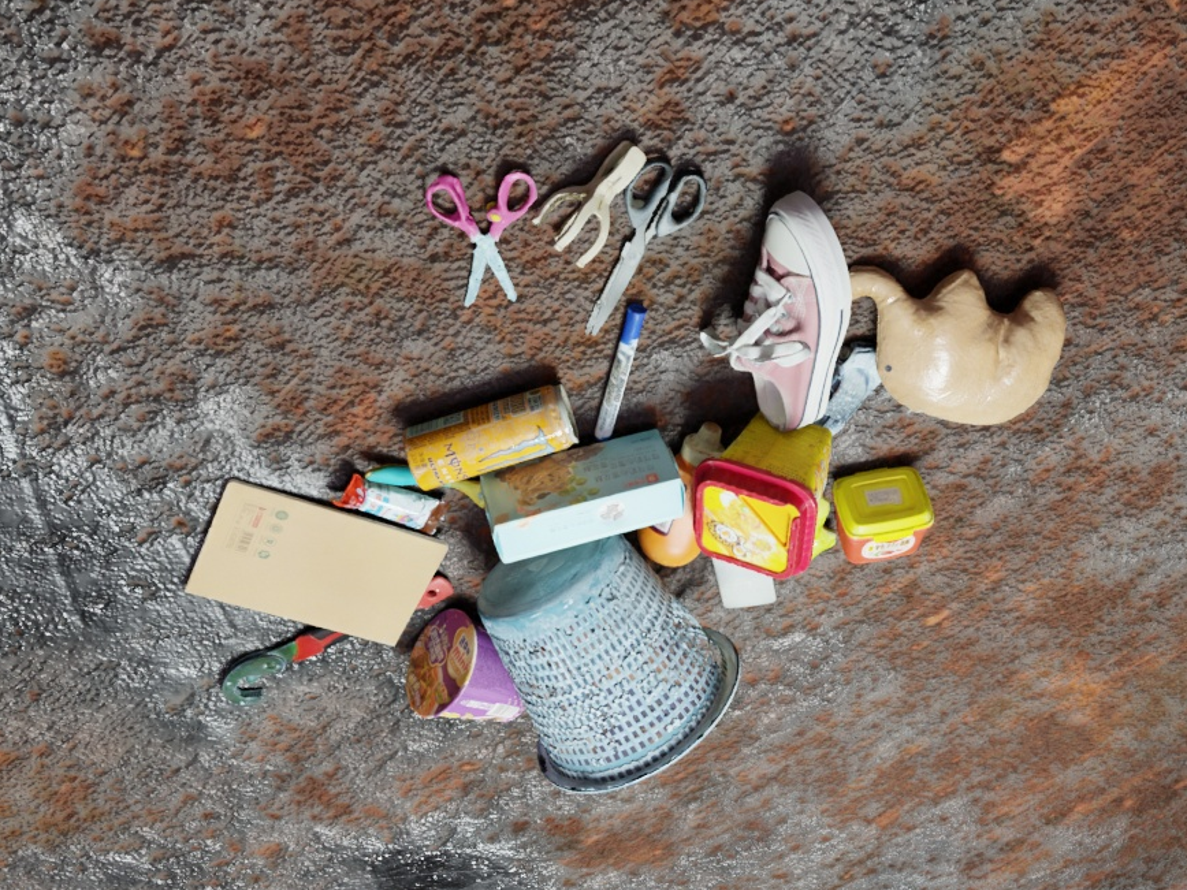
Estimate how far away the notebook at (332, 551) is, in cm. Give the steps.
Opposite edges: (206, 533), (422, 596)
True span parallel to the image plane: about 21.3 cm
Span in pixels = sqrt((422 - 206)^2 + (596 - 533)^2) = 225 px
Focal length: about 1250 px
Depth = focal length * true span / span in pixels = 1250 * 21.3 / 225 = 118.3 cm
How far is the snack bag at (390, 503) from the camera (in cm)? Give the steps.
Opposite edges: (344, 490), (440, 518)
True span parallel to the image plane: about 9.2 cm
Span in pixels = sqrt((440 - 344)^2 + (518 - 490)^2) = 100 px
Depth = focal length * true span / span in pixels = 1250 * 9.2 / 100 = 115.0 cm
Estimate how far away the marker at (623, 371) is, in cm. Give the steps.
Opposite edges: (639, 301), (601, 440)
True span parallel to the image plane: about 12.7 cm
Span in pixels = sqrt((639 - 601)^2 + (440 - 301)^2) = 144 px
Depth = focal length * true span / span in pixels = 1250 * 12.7 / 144 = 110.2 cm
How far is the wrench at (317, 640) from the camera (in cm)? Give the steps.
Opposite edges: (222, 694), (444, 575)
True span parallel to the image plane: about 25.5 cm
Span in pixels = sqrt((444 - 222)^2 + (694 - 575)^2) = 252 px
Depth = focal length * true span / span in pixels = 1250 * 25.5 / 252 = 126.5 cm
